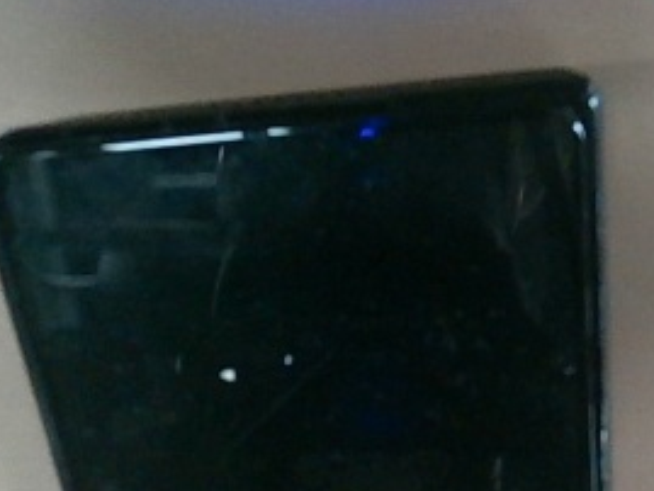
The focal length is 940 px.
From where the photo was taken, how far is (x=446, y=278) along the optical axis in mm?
108

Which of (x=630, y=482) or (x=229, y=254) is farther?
(x=630, y=482)

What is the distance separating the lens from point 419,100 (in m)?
0.104

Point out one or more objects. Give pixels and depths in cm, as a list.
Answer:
- phone (314, 363): 11.2 cm

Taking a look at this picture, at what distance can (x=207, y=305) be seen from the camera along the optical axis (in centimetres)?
11.1

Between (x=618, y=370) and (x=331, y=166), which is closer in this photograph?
(x=331, y=166)

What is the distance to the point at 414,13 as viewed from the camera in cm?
11.5

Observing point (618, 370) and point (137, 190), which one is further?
point (618, 370)

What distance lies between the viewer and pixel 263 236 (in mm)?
108

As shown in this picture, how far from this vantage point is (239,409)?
11.5cm

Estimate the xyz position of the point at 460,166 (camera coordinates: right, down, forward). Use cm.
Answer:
(1.5, -0.9, 10.4)

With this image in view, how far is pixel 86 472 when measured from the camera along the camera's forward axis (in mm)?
119

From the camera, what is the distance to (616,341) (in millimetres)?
127

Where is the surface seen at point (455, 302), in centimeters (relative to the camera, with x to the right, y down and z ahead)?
(1.5, 0.7, 10.8)

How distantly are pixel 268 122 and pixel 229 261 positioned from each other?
0.053ft

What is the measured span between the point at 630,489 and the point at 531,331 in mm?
44
